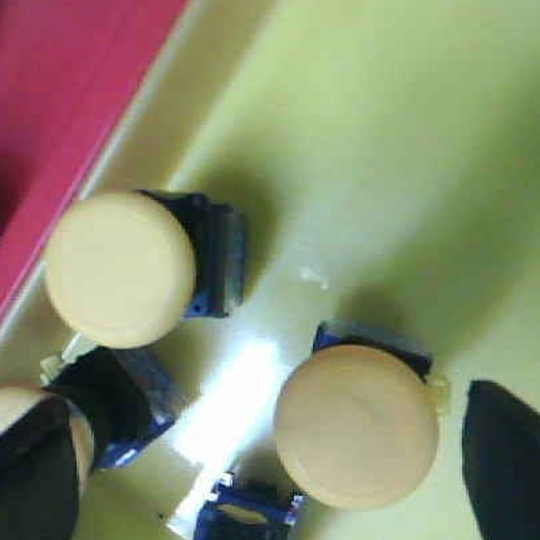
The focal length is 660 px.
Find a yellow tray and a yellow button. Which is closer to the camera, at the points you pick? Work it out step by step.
Yellow tray: pixel (449, 137), depth ≈ 21.5 cm
Yellow button: pixel (356, 433), depth ≈ 16.5 cm
Comparison: 16.5 < 21.5
Closer: yellow button
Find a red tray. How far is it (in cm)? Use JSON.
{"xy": [75, 26], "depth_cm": 23.7}
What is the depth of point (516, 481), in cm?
9.4
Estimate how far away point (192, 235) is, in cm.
18.9
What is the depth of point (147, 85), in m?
0.204
